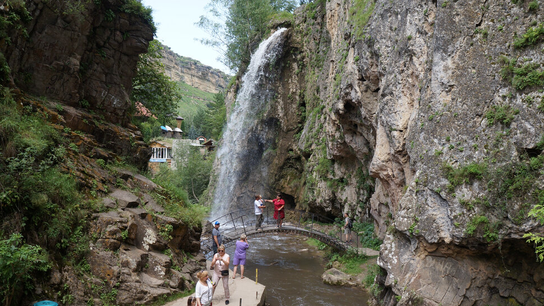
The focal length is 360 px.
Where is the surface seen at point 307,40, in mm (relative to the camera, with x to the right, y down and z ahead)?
(3124, -9943, 31338)

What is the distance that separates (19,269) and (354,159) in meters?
19.0

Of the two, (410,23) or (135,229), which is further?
(410,23)

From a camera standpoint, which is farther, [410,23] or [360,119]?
[360,119]

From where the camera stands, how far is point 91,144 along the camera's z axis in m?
15.5

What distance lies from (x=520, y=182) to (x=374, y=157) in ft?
22.0

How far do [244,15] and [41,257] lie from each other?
34.2 m

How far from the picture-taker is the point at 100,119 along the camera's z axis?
17.1 meters

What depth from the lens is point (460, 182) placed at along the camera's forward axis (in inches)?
462

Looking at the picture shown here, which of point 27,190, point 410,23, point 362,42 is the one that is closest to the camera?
point 27,190

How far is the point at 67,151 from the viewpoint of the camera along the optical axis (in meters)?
13.4

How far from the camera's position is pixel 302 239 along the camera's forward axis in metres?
26.8

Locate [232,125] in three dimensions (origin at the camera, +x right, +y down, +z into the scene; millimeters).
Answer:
(-3866, -2663, 35019)

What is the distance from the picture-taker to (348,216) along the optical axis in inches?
892

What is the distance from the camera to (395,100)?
1530 centimetres

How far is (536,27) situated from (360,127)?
397 inches

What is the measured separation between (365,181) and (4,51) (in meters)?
18.6

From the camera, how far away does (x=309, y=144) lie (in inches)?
1108

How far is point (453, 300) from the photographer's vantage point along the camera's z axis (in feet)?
38.1

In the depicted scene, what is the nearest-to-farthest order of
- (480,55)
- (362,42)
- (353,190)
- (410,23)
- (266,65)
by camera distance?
(480,55) → (410,23) → (362,42) → (353,190) → (266,65)

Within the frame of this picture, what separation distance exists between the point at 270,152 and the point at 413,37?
19346mm

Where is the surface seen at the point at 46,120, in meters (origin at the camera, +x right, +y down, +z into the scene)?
(-8.55, -1.22, 13.69)
